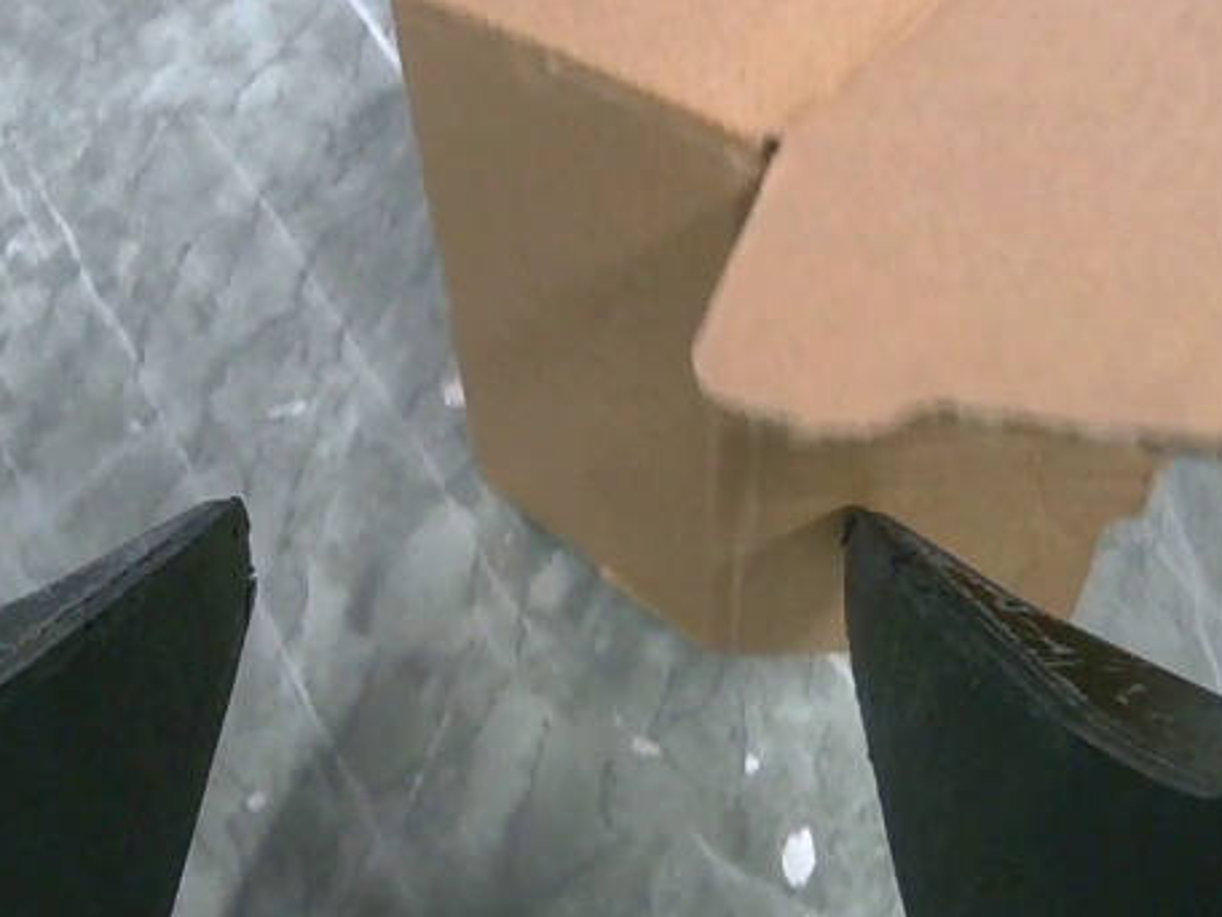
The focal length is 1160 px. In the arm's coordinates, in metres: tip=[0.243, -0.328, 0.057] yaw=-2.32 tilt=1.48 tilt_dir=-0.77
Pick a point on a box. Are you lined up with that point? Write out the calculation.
Box: at (1065, 108)
Where the gripper would land, going straight down: (496, 646)
Error right in the image ≈ 0.033 m
Error up in the image ≈ 0.009 m
Image right, in the arm's axes = (cos(yaw), sin(yaw)) = (cos(-2.32), sin(-2.32)) = (-0.681, -0.732)
Image up, in the arm's axes = (-sin(yaw), cos(yaw)) = (0.732, -0.681)
Move = error right · image right + error up · image up = 0.033 · (-0.681, -0.732) + 0.009 · (0.732, -0.681) = (-0.016, -0.030) m
New position = tip + move = (0.243, -0.328) + (-0.016, -0.030) = (0.227, -0.358) m
Distance to move = √((-0.016)² + (-0.030)²) = 0.034 m
Lined up (within 0.02 m)? 0.034 ≥ 0.02, so no
